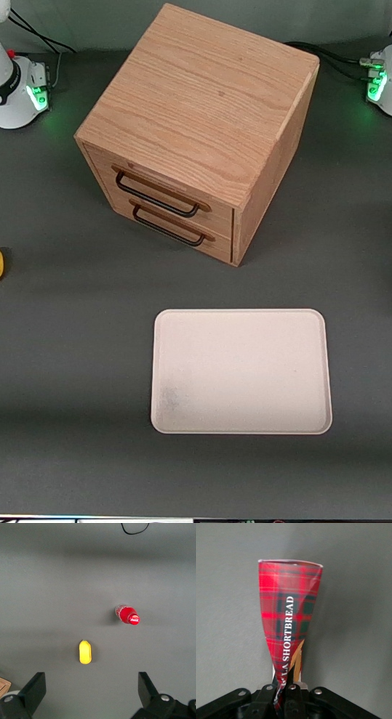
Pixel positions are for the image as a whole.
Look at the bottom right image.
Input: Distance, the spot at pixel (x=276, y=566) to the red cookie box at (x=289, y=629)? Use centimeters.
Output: roughly 4.3 cm
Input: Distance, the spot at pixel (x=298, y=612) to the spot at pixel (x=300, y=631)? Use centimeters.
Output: roughly 1.4 cm
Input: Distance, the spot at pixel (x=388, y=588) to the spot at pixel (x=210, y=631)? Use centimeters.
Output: roughly 23.6 cm
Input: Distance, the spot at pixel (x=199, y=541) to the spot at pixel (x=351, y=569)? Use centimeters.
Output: roughly 18.9 cm
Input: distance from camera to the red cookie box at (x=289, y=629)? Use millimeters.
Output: roughly 111 mm
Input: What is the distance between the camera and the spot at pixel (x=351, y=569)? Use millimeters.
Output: roughly 199 mm
